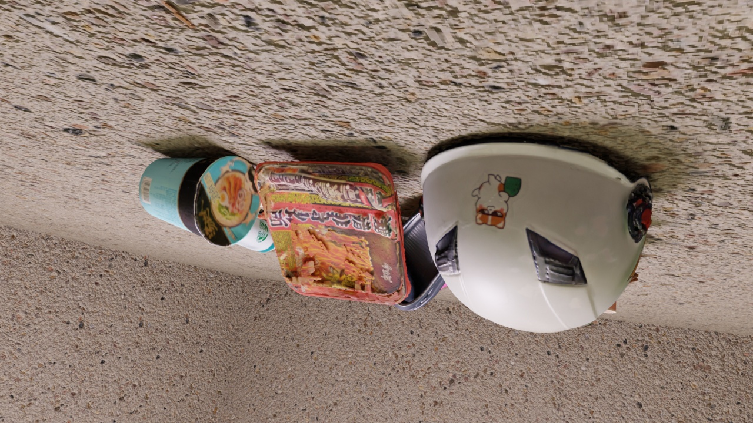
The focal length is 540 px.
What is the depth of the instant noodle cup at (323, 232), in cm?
62.0
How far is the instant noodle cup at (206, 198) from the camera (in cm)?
67.1
